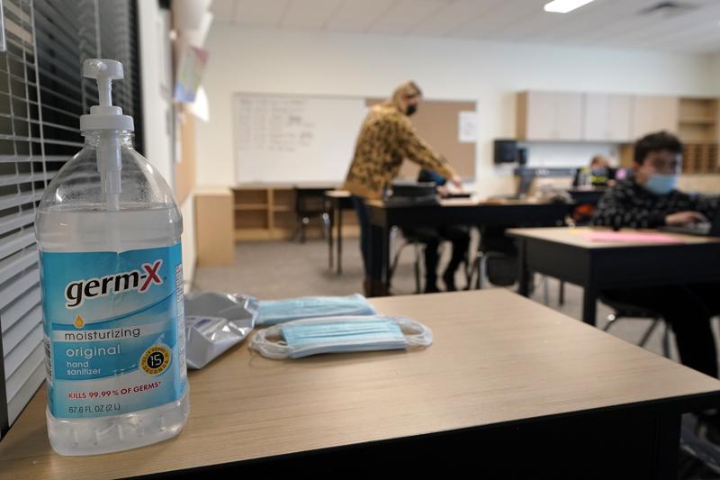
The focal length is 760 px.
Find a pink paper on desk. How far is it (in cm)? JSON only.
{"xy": [632, 237], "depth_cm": 179.0}
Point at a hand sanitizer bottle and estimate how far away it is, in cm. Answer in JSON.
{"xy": [111, 291], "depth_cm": 72.2}
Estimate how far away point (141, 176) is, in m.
0.802
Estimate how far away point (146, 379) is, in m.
0.735
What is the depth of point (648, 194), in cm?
204.1
